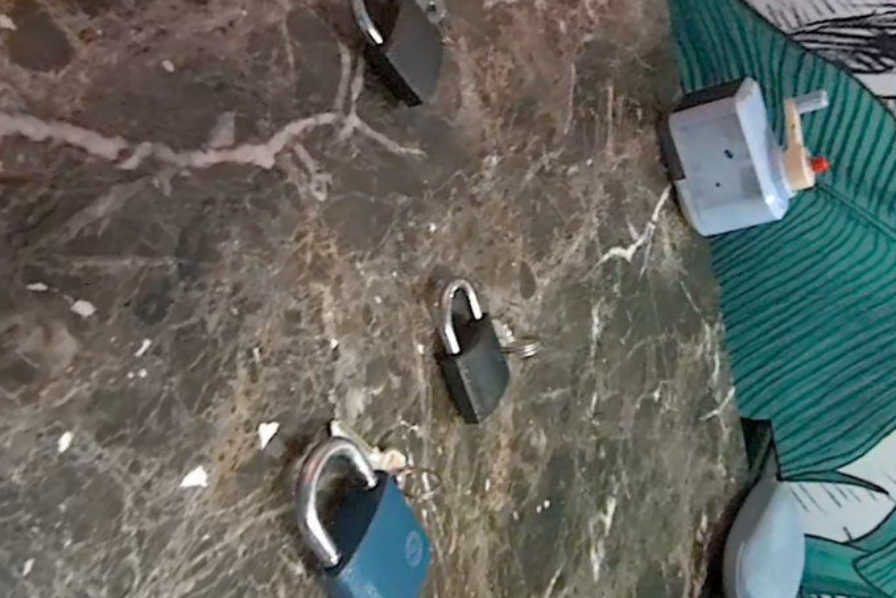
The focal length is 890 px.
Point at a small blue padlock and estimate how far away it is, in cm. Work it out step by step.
Location: (368, 557)
Edges: (316, 565), (413, 509)
Span in the image = sqrt((413 - 316)^2 + (565 - 509)^2) = 112 px
Physical span ≈ 3.6 cm
Depth = focal length * physical span / span in the image = 890 * 3.6 / 112 = 28.6 cm
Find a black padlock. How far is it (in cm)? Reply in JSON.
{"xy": [404, 45], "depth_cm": 32.7}
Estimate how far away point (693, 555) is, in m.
0.56
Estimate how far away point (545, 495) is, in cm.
40.7
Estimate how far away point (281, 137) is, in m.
0.28
